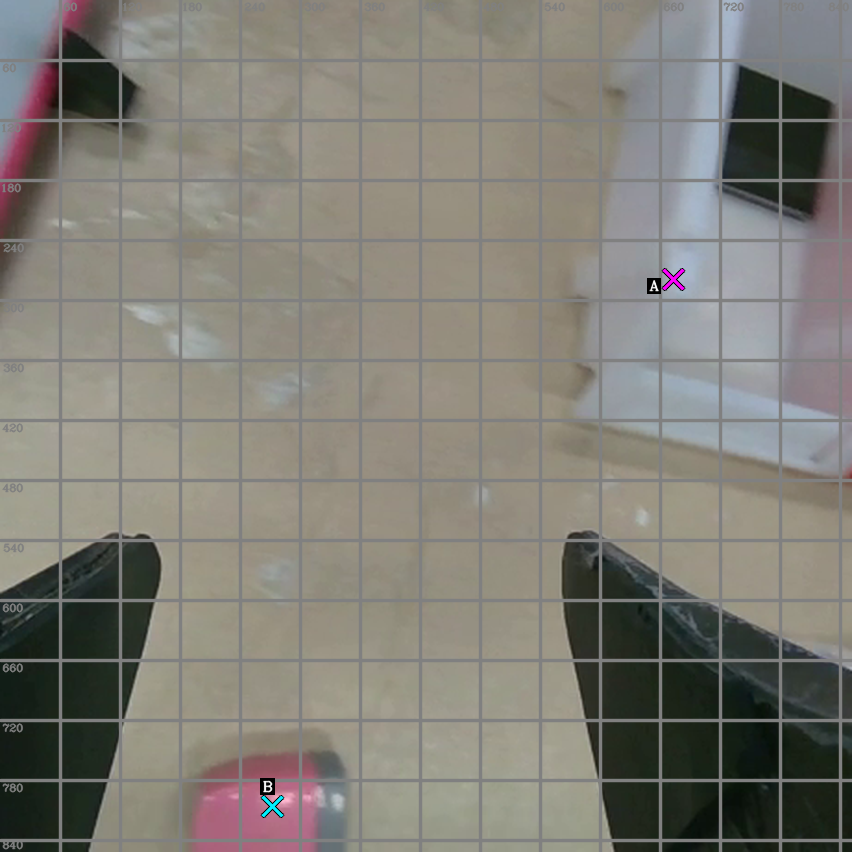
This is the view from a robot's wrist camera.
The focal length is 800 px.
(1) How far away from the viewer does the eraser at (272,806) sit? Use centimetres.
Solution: 26.8 cm
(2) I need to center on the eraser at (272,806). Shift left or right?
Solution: left
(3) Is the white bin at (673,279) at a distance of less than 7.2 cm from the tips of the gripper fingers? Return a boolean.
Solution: false
